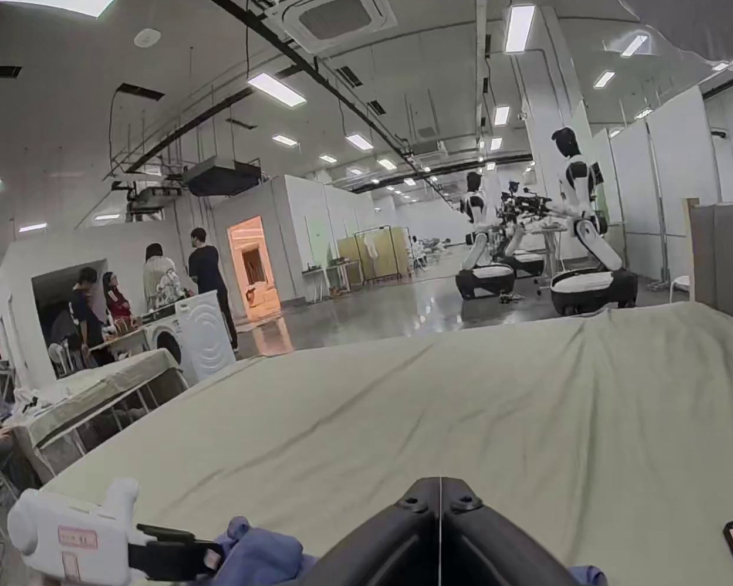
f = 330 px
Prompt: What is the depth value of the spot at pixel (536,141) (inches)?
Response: 202.3

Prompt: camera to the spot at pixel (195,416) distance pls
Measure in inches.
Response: 36.5

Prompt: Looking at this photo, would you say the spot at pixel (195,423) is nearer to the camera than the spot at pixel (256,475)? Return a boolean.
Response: False

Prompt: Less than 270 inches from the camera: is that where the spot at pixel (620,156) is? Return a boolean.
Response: True

